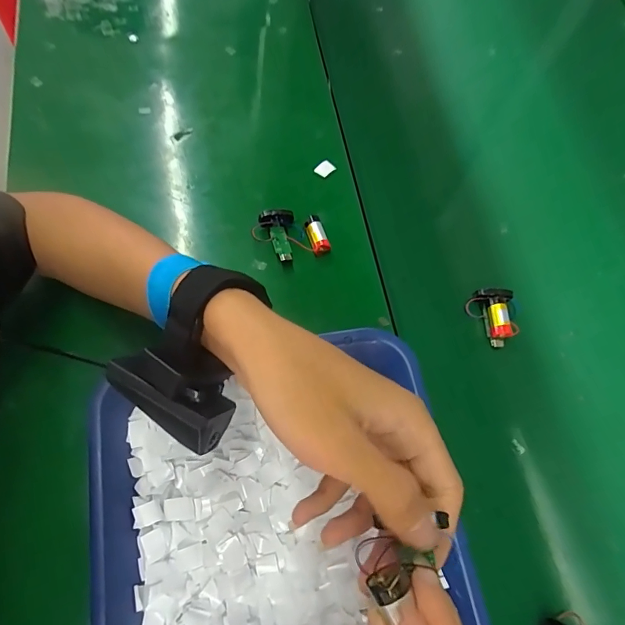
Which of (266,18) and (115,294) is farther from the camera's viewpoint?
(266,18)

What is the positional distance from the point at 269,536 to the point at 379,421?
16.8cm

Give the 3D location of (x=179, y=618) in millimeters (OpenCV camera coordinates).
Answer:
(-92, 211, 266)

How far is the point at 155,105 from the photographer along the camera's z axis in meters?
0.47

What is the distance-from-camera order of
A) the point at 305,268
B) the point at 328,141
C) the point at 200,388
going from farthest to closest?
the point at 328,141 → the point at 305,268 → the point at 200,388

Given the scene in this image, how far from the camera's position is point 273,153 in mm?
463

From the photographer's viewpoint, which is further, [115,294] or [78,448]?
[78,448]

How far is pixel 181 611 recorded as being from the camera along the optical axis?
266mm

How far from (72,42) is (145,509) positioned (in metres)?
0.52

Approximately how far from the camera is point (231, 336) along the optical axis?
195 millimetres

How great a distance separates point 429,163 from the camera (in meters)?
0.74

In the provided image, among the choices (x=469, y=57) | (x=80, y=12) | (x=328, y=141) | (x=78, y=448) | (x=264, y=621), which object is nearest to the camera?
(x=264, y=621)

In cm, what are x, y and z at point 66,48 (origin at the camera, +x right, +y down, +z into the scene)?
(-27.9, -29.4, 49.0)

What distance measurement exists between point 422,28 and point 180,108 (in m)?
0.35

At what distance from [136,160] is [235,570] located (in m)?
0.39

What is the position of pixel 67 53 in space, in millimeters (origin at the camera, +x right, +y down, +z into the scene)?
(-277, -288, 489)

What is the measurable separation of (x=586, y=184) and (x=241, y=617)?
2.199ft

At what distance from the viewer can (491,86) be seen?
26.13 inches

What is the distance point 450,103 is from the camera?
2.218 ft

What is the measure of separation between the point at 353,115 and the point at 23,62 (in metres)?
0.44

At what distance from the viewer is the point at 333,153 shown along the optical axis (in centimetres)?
46.2

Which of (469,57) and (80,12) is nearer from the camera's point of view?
(80,12)

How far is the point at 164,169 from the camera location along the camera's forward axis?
434 millimetres
